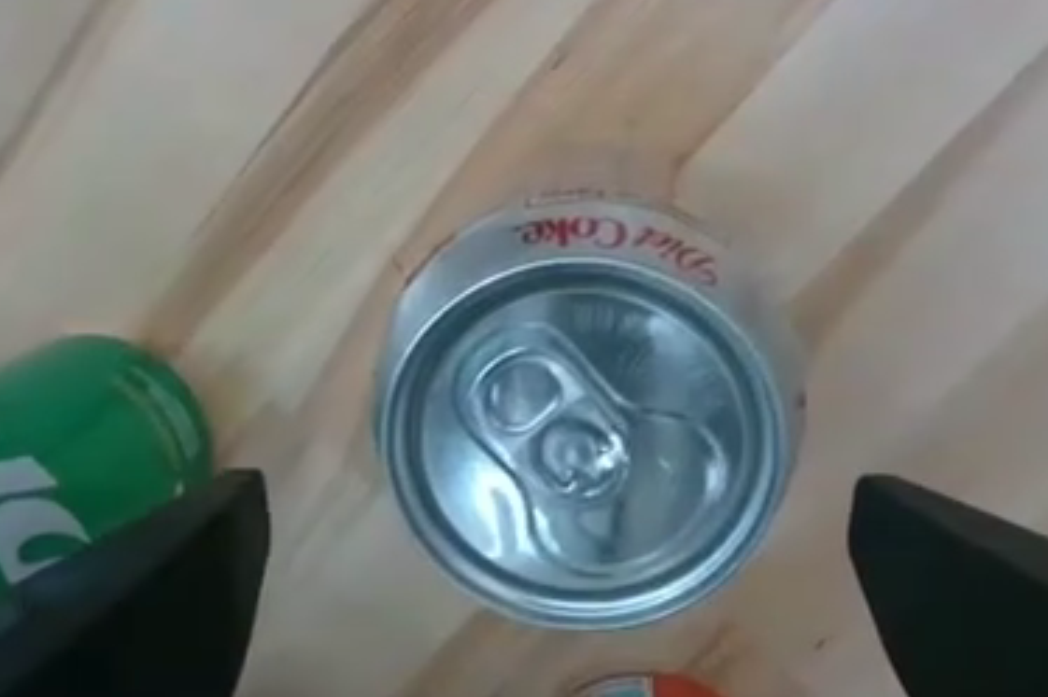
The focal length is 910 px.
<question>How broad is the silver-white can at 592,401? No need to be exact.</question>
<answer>2 in</answer>
